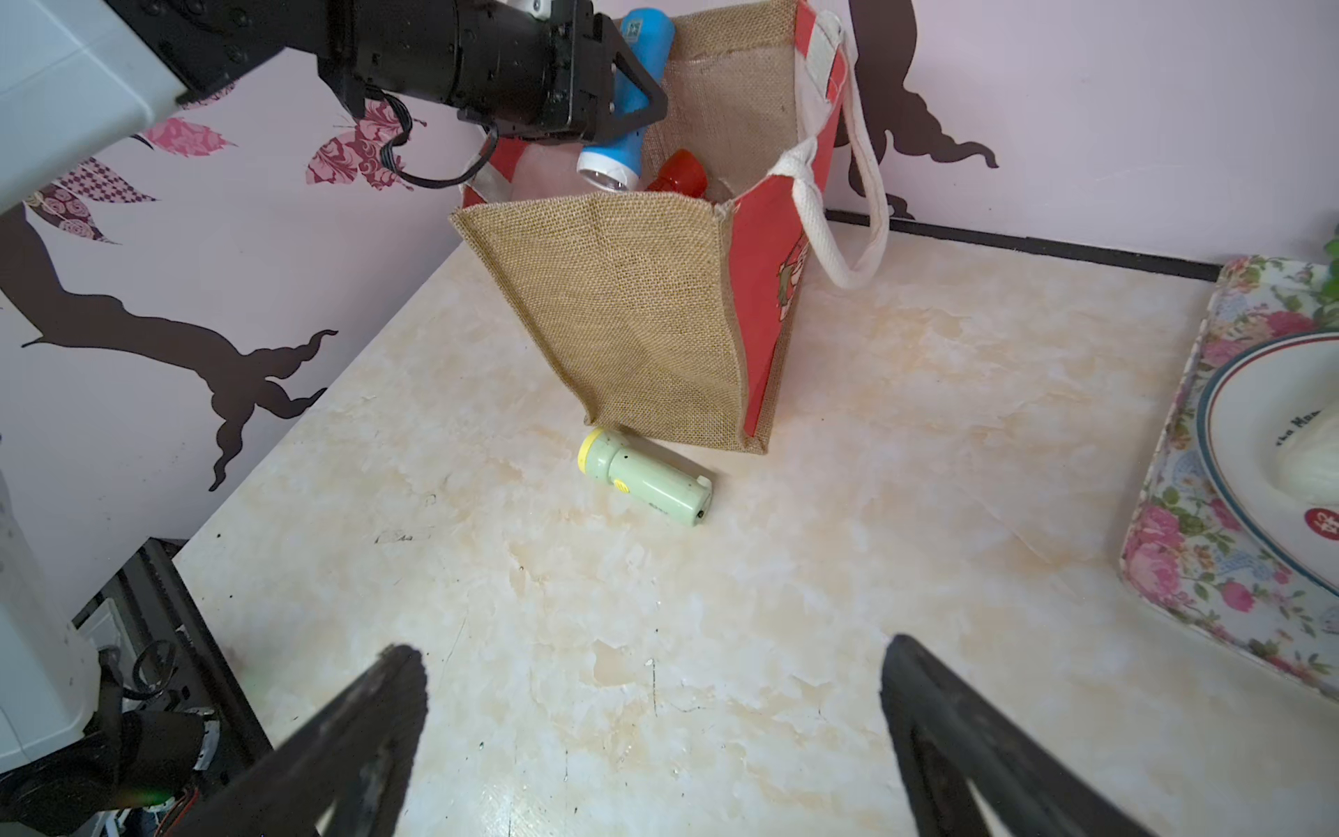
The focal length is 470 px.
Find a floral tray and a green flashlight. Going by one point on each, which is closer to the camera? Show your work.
Floral tray: at (1174, 552), depth ≈ 30.2 cm
Green flashlight: at (646, 482), depth ≈ 40.0 cm
Compare the depths: 30.2 < 40.0
Closer to the camera: floral tray
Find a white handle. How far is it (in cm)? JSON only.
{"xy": [803, 190], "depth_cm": 24.6}
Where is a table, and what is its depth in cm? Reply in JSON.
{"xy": [869, 508], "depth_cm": 37.2}
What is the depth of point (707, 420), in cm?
42.4
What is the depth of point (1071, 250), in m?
0.445
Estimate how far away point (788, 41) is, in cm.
35.9
